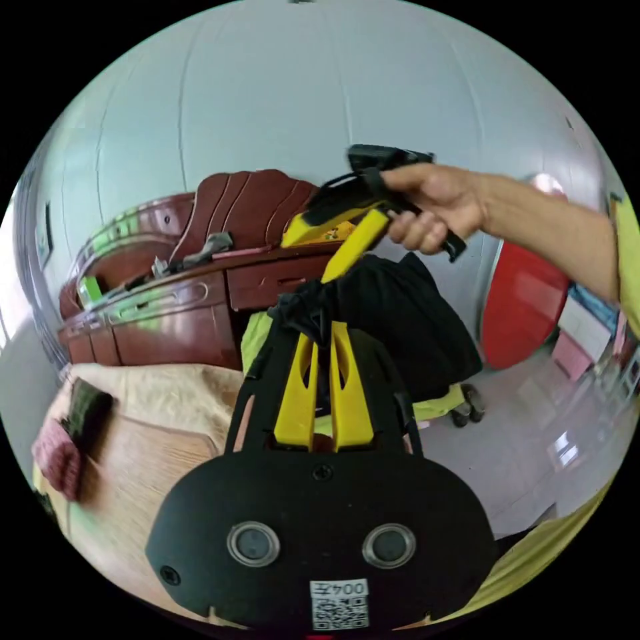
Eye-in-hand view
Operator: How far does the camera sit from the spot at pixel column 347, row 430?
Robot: ~6.4 centimeters.
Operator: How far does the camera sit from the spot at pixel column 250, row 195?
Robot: ~53.2 centimeters.
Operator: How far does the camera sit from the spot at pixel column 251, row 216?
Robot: ~56.5 centimeters.
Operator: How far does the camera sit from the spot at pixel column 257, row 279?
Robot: ~54.8 centimeters.
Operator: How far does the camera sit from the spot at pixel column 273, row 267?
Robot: ~54.8 centimeters.
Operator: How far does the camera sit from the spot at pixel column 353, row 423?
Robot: ~6.7 centimeters.
